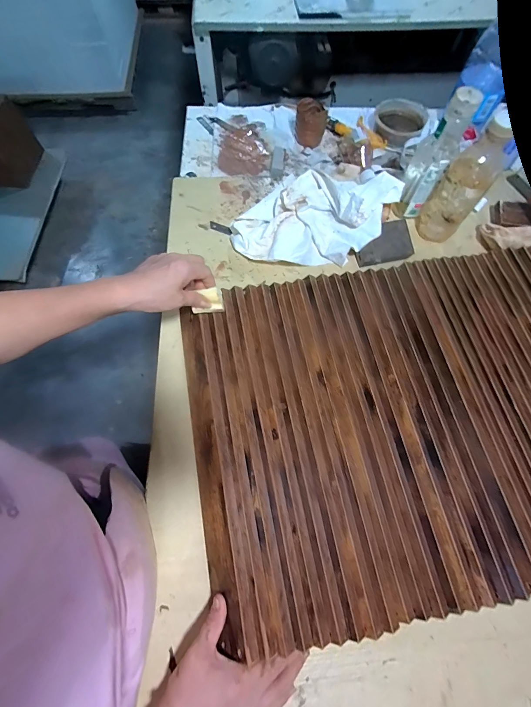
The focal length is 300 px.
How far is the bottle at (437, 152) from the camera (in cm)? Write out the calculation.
Endpoints: (479, 90), (397, 214)
True size ≈ 26.1 cm
Size in the image = √((479 − 397)² + (214 − 90)²) = 149 px
Depth = focal length × true size / size in the image = 300 × 26.1 / 149 = 52.6 cm
